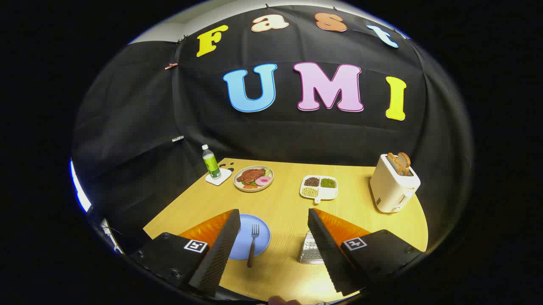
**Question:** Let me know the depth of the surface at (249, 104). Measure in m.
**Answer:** About 0.741 m

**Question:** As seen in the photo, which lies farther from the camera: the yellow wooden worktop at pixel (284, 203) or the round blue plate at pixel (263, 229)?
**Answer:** The yellow wooden worktop

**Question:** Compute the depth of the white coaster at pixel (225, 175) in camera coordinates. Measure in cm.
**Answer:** About 72.4 cm

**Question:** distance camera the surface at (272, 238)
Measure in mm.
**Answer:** About 357 mm

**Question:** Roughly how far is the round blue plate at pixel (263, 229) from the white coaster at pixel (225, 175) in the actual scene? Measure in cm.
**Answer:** About 44.1 cm

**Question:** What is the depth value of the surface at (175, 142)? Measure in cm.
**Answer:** About 87.3 cm

